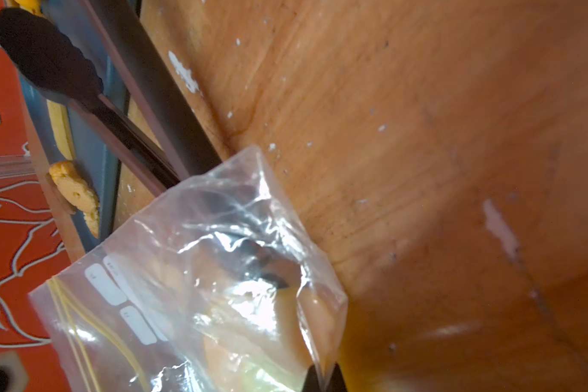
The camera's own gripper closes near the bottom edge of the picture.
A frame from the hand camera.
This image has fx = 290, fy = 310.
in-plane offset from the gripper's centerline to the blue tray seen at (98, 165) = left by 203 millimetres / up by 11 millimetres
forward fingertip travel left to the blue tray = 183 millimetres
